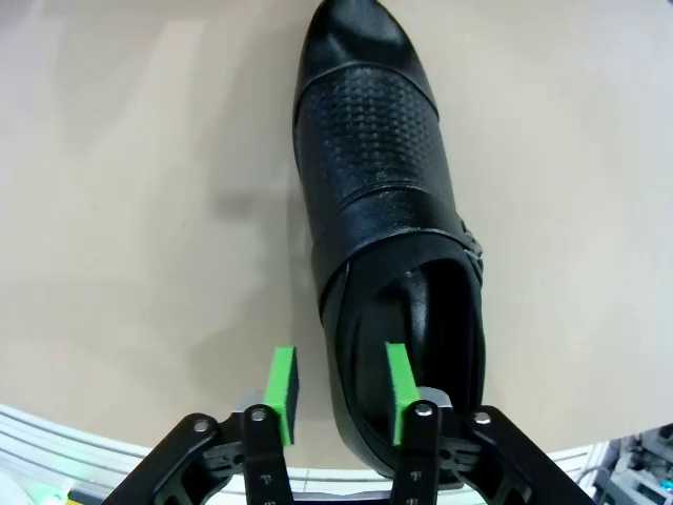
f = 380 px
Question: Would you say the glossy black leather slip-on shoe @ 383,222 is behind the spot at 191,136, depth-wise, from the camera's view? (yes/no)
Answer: no

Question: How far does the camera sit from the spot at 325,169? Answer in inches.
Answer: approx. 6.4 inches

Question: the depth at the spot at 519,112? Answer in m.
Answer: approx. 0.245 metres

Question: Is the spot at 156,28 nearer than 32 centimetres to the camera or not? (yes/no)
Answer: yes

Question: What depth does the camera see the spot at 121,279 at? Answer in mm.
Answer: approx. 204 millimetres

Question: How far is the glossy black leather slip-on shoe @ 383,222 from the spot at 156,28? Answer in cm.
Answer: approx. 19.3 centimetres

